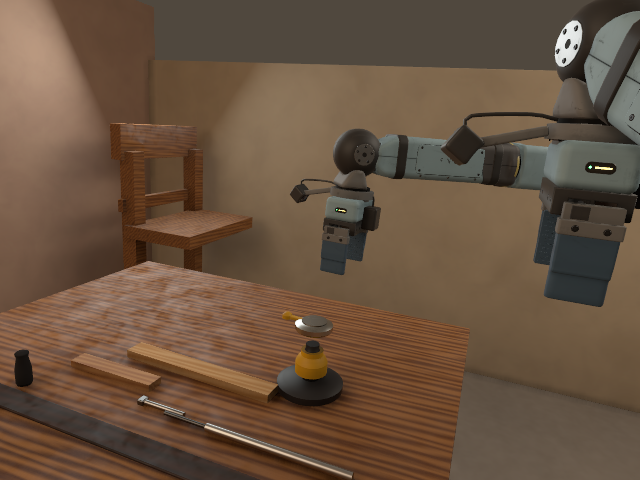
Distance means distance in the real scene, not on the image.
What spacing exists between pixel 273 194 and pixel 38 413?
204.3cm

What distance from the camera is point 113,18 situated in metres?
2.404

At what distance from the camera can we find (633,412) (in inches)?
83.42

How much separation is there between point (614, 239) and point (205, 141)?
256.8cm

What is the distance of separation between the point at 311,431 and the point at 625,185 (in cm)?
49.9

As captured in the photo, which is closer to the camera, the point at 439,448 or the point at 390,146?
the point at 439,448

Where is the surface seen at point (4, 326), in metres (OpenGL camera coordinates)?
(-0.606, -0.166, -0.867)

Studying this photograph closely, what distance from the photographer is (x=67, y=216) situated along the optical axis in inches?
91.60

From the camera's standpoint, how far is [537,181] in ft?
2.471

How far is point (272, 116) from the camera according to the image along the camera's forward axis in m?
2.470

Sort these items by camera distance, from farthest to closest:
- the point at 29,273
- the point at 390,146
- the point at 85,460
the point at 29,273
the point at 390,146
the point at 85,460

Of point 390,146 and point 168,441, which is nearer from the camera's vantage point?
point 168,441

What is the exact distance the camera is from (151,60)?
8.765 ft

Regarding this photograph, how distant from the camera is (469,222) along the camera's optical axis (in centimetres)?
221.3

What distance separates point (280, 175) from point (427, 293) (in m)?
1.026

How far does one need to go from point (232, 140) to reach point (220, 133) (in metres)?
0.087

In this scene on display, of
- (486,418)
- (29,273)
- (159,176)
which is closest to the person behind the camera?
(486,418)

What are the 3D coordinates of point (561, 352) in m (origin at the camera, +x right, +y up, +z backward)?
(1.169, -0.545, -2.184)

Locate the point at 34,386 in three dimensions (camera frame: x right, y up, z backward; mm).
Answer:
(-437, -224, -690)

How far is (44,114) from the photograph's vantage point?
6.967 feet

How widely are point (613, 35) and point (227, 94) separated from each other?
8.051ft

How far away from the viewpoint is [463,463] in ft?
5.599
